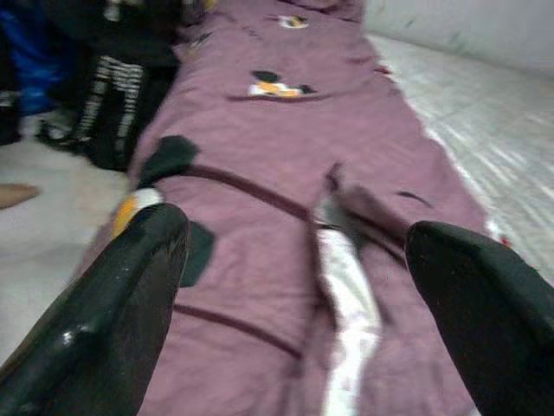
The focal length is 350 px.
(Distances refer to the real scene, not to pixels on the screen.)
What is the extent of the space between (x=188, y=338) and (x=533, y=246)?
44.5cm

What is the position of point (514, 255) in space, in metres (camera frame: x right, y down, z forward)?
(0.049, 0.010, 0.072)

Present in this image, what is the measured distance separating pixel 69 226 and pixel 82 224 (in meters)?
0.027

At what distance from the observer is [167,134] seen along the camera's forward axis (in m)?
0.450

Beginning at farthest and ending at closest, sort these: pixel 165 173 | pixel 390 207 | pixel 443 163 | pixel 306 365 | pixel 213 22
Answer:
pixel 213 22 > pixel 443 163 > pixel 165 173 > pixel 390 207 > pixel 306 365

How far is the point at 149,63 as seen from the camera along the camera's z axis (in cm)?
89.8

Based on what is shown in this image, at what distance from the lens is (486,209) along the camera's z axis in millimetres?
492

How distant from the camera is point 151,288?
2.83 inches

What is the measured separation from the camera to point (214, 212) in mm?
328

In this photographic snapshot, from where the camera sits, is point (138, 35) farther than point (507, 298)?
Yes

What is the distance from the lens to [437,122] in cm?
71.6

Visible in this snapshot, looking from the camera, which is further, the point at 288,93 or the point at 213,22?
the point at 213,22

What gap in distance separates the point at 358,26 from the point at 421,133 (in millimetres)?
689

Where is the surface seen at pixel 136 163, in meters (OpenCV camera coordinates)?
(-0.193, -0.059, 0.475)

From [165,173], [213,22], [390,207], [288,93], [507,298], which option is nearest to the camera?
[507,298]

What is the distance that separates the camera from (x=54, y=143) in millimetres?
1025

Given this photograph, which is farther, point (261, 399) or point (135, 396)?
point (261, 399)

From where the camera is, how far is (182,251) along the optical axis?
9.8cm

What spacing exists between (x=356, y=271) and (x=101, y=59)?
905 mm

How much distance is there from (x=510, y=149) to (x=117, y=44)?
3.083ft

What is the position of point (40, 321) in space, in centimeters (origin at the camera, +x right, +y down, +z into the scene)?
(-3.8, 1.9, 5.6)

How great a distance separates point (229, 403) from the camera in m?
0.188

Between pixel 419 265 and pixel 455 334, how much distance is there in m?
0.022
